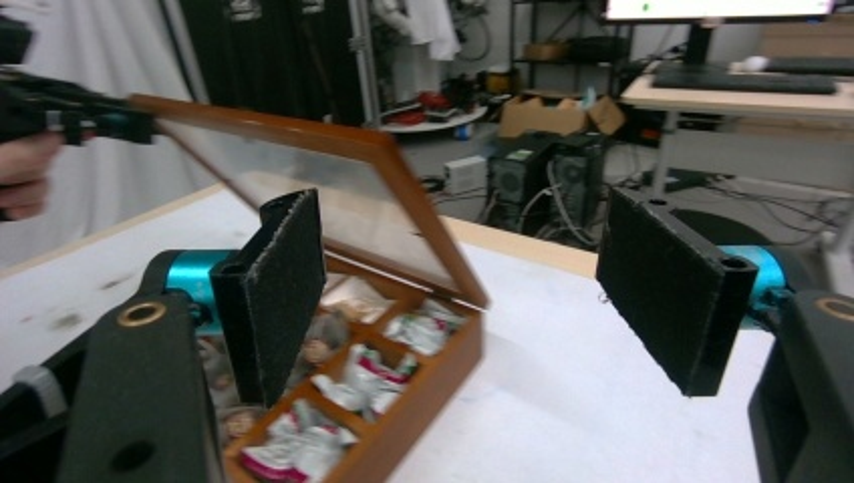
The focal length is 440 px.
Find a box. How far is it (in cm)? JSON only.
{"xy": [540, 109], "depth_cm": 245.1}
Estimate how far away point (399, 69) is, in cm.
301.8
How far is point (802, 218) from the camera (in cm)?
182.9
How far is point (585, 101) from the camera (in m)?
2.471
